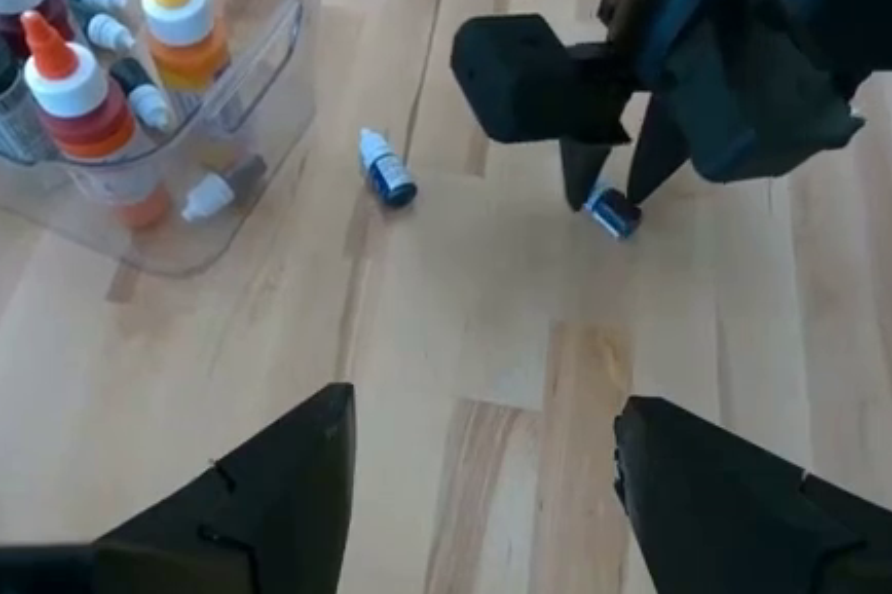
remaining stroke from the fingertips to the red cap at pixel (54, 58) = 7.2 inches
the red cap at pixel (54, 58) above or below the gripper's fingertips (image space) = Above
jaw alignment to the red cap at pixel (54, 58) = Left: 6.4 inches, then up: 2.2 inches
